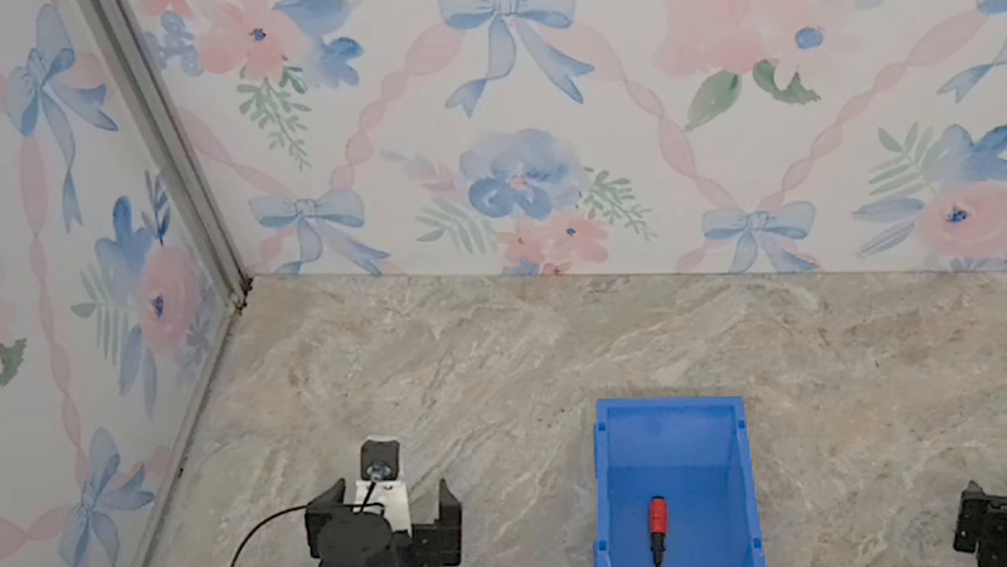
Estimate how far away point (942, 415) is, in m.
1.092
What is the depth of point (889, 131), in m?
1.090
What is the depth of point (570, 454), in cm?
106.3
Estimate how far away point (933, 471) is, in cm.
104.8
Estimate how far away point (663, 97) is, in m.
1.062
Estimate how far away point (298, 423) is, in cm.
109.1
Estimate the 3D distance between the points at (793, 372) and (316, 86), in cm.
63.7
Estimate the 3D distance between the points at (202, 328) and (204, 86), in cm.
31.8
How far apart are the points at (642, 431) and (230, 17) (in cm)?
62.5
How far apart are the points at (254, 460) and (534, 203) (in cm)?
44.8
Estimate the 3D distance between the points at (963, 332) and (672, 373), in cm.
37.3
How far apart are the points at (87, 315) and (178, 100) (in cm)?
27.1
